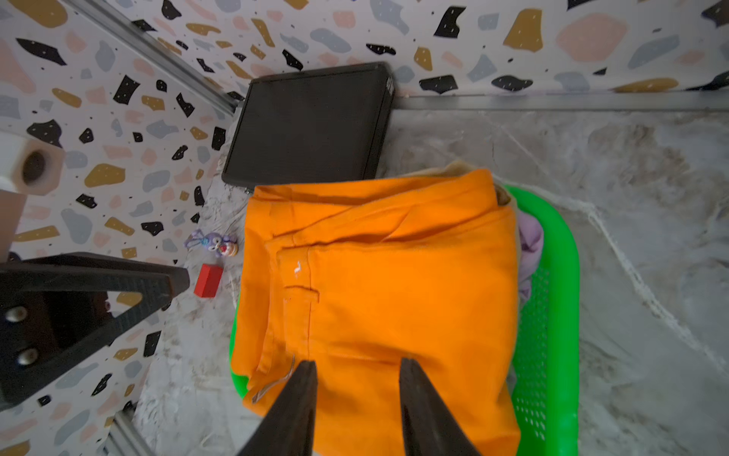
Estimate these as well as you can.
- TCP to the cloth located at 381,269 along tool axis (m): 0.13
- TCP to the basket located at 545,395 along tool axis (m): 0.07
- the cloth located at 381,269 left/right of gripper: right
- planar gripper move to the basket located at 545,395 (m; use signs: + is right and down): 0.15, 0.12
